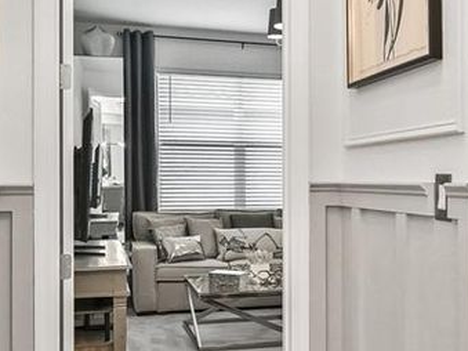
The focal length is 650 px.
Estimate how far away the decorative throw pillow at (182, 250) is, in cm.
584.8
